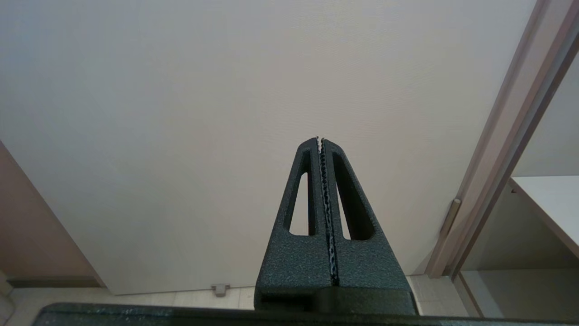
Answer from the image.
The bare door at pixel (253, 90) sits 486 millimetres from the camera.
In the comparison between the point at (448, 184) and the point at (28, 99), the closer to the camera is the point at (28, 99).
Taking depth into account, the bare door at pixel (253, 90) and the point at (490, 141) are 463 millimetres apart.
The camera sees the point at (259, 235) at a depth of 708 millimetres.
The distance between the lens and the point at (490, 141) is 556 millimetres.
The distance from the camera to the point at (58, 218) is 648 millimetres.
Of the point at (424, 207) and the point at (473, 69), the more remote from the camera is the point at (424, 207).
